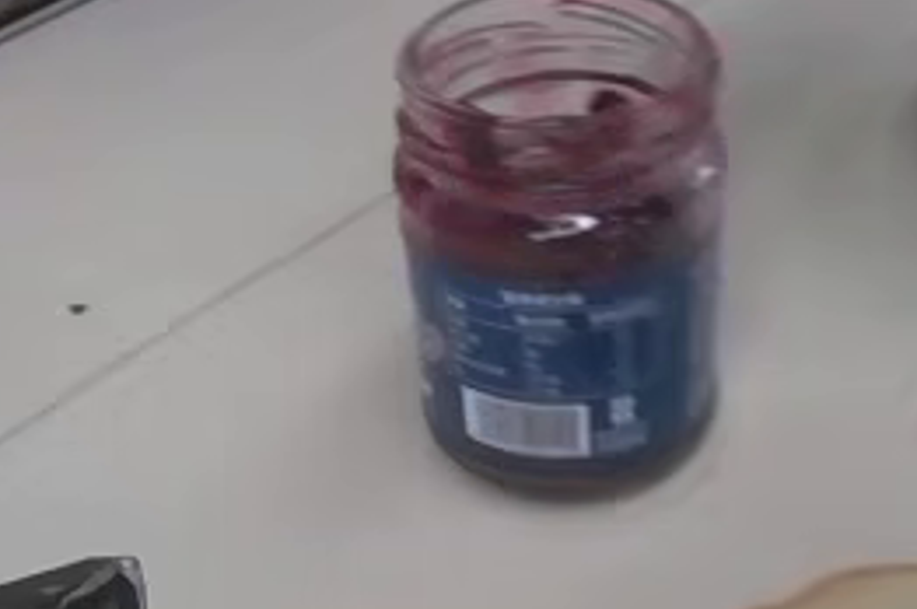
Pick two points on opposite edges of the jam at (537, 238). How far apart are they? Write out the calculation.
True span ≈ 5.5 cm
Opposite edges: (404, 238), (719, 238)
Span in the image = 719 - 404 = 315 px
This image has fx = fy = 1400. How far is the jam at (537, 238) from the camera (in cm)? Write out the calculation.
Distance from the camera = focal length * true span / span in the image = 1400 * 5.5 / 315 = 24.4 cm
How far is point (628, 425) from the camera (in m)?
0.256
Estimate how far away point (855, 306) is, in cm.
30.9
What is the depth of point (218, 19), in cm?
44.1
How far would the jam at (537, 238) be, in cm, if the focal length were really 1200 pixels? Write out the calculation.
Distance from the camera = focal length * true span / span in the image = 1200 * 5.5 / 315 = 21.0 cm
